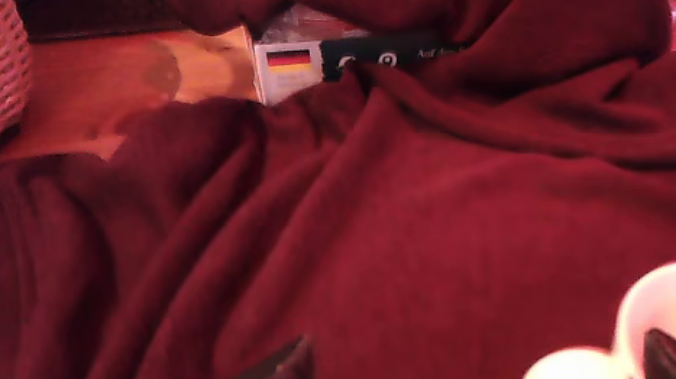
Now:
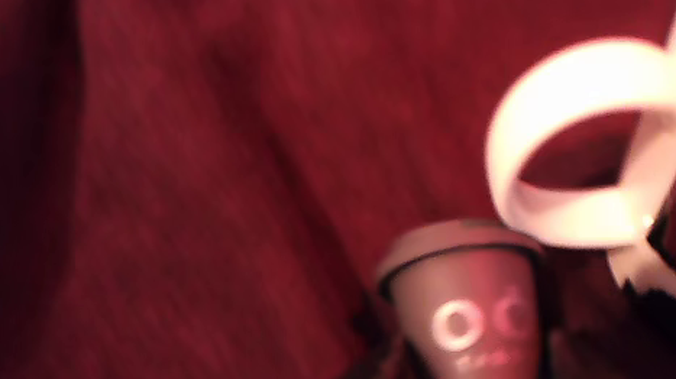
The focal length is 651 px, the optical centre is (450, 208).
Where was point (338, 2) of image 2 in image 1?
[433, 281]
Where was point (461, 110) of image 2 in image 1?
[506, 359]
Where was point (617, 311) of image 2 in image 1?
out of view
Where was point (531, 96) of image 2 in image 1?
[541, 374]
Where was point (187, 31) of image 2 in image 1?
[343, 296]
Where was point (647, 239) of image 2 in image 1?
out of view
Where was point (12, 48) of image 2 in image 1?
[244, 303]
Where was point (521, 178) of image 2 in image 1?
out of view
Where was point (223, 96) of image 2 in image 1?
[363, 340]
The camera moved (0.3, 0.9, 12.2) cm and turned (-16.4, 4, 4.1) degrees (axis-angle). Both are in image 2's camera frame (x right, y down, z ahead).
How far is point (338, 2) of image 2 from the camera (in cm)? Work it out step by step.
In image 1: (433, 281)
Lens distortion: small
Corrected for the turn = (433, 281) rotated by (16.4, -4, -4.1) degrees = (385, 96)
Parallax in y = 96 - 2 = 94 px
Pixels from centre = 96 - 208 = -112 px
Depth = (focal length · move down - pixels from centre · move ahead) / parallax = (651 · 0.9 - (-112) · 12.2) / 94 = (585.9 - (-1366.4)) / 94 = 1952.3 / 94 = 20.8 cm
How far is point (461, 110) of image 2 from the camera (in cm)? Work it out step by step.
In image 1: (506, 359)
Lens distortion: small
Corrected for the turn = (506, 359) rotated by (16.4, -4, -4.1) degrees = (463, 167)
Parallax in y = 167 - 110 = 57 px
Pixels from centre = 167 - 208 = -41 px
Depth = (focal length · move down - pixels from centre · move ahead) / parallax = (651 · 0.9 - (-41) · 12.2) / 57 = (585.9 - (-500.2)) / 57 = 1086.1 / 57 = 19.1 cm
